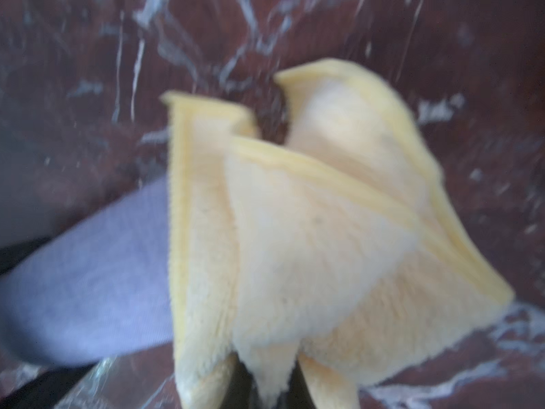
Taking depth into account, the spot at [61, 391] and the spot at [483, 179] are 8.4 inches apart.
In the depth comparison of the spot at [61, 391] and the spot at [94, 383], the closer one is the spot at [61, 391].
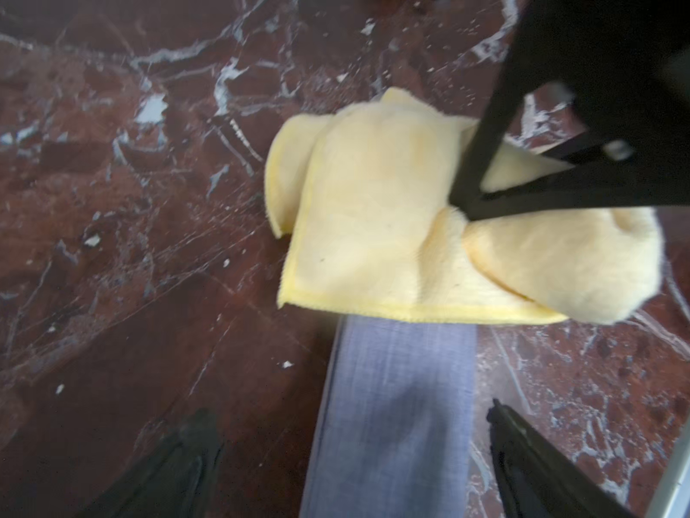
Taking depth into account, the spot at [530, 180] and the spot at [389, 395] are 3.7 inches apart.
In the depth comparison of the spot at [588, 18] and the spot at [530, 180], the closer one is the spot at [588, 18].
